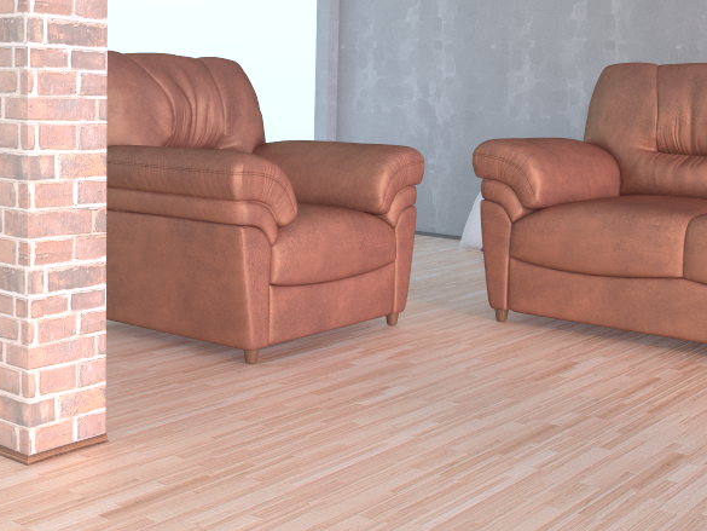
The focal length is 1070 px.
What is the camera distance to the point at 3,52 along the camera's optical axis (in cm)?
227

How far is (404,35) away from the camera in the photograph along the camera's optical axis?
19.9ft

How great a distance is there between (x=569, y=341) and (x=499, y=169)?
65 cm

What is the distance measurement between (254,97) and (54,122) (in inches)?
69.5

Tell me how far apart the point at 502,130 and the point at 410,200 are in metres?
2.17

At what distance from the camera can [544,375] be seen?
10.3ft

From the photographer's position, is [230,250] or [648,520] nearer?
[648,520]

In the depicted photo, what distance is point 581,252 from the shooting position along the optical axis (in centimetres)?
355

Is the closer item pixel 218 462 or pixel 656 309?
pixel 218 462

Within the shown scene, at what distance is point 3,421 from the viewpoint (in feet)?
7.86

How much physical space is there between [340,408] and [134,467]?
0.62m

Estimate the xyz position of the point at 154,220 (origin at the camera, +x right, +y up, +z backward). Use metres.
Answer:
(-0.60, 0.14, -3.28)

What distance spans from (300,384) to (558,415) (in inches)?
28.4

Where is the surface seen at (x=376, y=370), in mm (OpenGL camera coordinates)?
(68, -305, -3155)

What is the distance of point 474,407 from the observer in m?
2.81

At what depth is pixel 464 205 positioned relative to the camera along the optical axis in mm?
5923

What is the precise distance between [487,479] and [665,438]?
21.6 inches

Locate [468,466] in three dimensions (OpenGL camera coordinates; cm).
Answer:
(25, -44, -237)

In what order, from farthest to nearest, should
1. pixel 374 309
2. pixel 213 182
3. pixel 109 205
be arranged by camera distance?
pixel 374 309 → pixel 109 205 → pixel 213 182

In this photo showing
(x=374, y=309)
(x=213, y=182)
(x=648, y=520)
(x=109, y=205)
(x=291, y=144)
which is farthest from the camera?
(x=291, y=144)

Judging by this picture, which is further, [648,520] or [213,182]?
[213,182]

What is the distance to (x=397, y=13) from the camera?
6068 mm

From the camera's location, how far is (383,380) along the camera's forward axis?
10.0ft
